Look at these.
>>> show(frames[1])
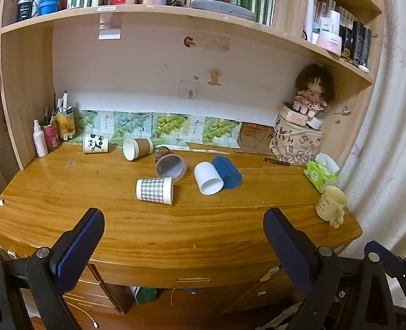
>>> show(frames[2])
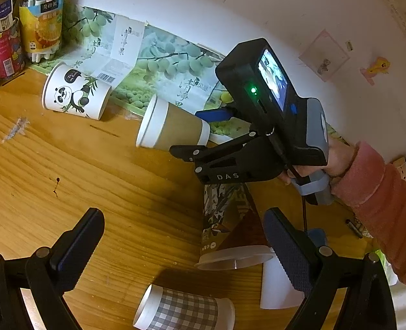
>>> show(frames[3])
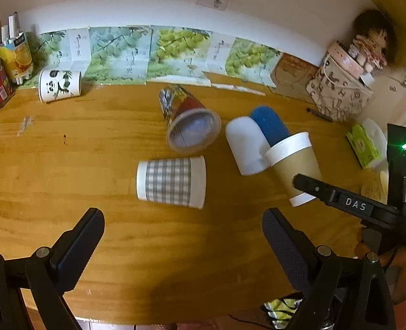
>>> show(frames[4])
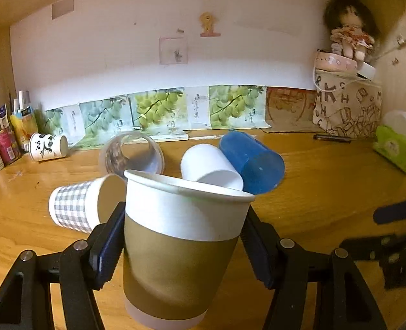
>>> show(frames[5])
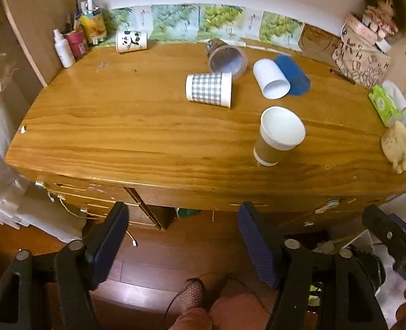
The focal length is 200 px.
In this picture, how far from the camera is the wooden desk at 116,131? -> Around 34.4 cm
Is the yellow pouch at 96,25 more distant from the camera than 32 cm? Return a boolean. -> True
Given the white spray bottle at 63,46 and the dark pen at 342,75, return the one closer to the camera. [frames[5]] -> The white spray bottle
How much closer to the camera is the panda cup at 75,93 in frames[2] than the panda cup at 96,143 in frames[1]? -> 38.1 cm
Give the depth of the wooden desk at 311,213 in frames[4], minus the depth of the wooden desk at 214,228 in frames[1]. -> -23.2 cm
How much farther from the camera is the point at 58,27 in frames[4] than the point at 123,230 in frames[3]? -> 9.6 cm
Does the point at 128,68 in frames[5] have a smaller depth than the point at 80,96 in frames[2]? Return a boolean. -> False
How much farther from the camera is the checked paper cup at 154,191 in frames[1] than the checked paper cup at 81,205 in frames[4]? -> 29.2 cm
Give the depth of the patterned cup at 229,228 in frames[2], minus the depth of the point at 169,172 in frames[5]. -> -12.7 cm
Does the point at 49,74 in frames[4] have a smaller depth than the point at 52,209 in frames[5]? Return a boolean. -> True
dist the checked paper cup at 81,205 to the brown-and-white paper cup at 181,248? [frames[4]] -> Around 13.3 cm
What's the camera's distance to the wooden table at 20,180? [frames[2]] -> Around 16.5 cm
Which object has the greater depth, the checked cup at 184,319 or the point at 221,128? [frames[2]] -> The point at 221,128
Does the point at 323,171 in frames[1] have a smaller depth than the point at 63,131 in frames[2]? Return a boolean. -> False
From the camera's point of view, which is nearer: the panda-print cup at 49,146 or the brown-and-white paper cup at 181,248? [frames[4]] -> The brown-and-white paper cup
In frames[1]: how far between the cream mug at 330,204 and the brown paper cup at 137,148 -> Around 61.7 cm
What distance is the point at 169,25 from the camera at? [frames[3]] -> Around 37.1 cm
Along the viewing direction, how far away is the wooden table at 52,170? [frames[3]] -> Around 24.8 cm
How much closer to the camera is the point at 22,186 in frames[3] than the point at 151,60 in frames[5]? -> 23.8 cm
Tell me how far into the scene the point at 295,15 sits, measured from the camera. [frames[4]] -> Around 38.2 cm
